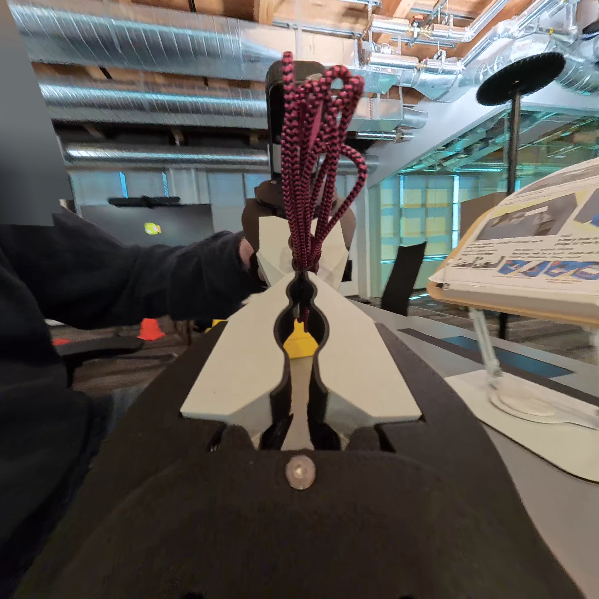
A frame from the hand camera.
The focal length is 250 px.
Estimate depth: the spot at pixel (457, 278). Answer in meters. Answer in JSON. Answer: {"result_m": 0.420}
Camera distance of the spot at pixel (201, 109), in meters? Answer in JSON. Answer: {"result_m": 2.952}
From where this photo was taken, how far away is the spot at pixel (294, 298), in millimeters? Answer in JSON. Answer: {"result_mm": 124}
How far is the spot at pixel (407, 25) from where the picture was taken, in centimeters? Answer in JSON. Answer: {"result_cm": 237.4}
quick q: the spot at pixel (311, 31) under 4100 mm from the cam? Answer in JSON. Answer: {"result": true}
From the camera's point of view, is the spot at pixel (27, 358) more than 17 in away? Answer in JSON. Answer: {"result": false}
